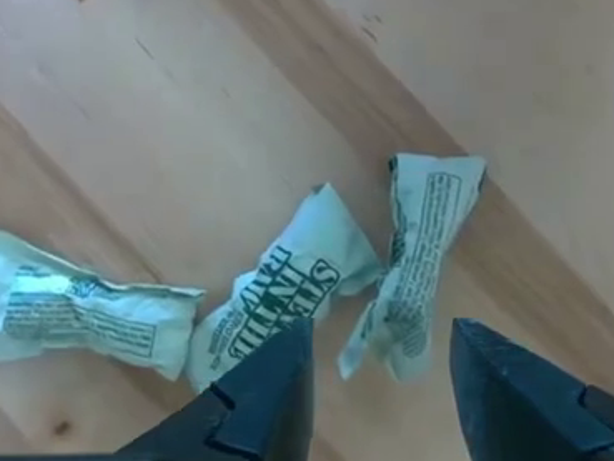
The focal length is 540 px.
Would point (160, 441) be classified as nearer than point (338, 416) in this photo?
Yes

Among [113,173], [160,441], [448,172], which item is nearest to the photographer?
[160,441]

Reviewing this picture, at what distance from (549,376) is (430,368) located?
5.0cm

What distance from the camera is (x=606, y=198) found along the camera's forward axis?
11.9 cm

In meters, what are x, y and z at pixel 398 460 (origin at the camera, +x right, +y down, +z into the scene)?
(0.022, 0.055, 0.127)

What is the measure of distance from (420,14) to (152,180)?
0.075 meters

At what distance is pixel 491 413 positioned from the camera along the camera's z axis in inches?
3.31

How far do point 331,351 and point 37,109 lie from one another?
0.312 ft

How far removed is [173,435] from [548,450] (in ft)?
0.155

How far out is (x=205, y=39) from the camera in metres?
0.134

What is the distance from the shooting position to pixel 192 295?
130 millimetres

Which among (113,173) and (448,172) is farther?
(113,173)

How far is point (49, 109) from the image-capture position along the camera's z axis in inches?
5.53

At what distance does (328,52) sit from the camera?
129 mm

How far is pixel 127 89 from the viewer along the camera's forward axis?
0.450 feet

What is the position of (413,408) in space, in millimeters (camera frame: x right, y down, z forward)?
(26, 42, 126)

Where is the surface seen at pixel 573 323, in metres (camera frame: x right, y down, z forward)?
(0.062, 0.022, 0.120)

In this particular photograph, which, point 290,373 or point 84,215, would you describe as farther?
point 84,215

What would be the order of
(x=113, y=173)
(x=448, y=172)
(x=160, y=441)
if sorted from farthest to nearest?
(x=113, y=173)
(x=448, y=172)
(x=160, y=441)

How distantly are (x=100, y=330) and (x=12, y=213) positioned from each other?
4.2cm

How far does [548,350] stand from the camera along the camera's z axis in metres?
0.121

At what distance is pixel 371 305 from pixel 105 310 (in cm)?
6.1

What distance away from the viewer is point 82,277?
133 millimetres
